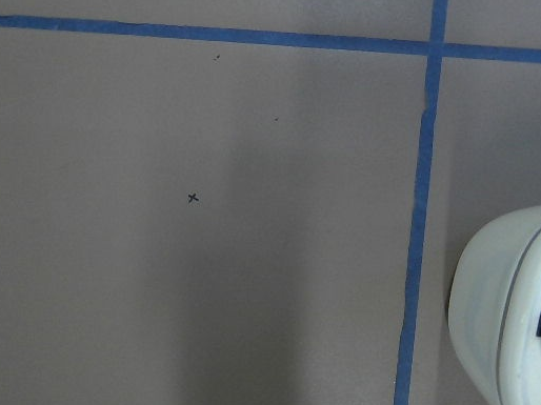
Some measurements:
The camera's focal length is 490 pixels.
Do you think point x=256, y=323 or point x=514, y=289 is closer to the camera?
point x=514, y=289

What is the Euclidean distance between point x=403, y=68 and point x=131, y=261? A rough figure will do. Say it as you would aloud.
two hundred forty-nine millimetres

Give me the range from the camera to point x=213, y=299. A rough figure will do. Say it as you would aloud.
three hundred sixty-six millimetres

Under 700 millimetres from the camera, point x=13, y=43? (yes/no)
yes

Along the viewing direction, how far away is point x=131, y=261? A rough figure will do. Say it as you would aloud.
three hundred seventy-four millimetres

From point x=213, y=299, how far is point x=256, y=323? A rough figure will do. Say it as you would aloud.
thirty-seven millimetres

